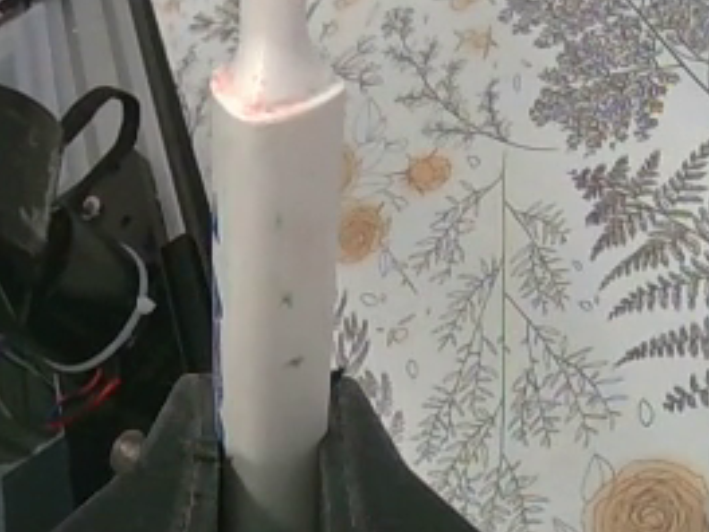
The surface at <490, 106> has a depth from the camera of 443 millimetres.
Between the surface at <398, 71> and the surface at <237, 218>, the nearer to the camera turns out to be the surface at <237, 218>.
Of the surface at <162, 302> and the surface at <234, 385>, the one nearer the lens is the surface at <234, 385>.
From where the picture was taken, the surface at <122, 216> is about 523 millimetres away.
